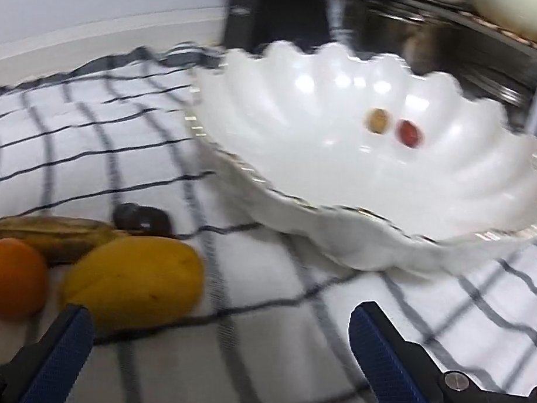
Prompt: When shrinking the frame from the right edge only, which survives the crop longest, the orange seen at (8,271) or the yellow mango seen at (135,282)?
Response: the orange

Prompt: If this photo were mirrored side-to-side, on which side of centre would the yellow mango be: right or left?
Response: right

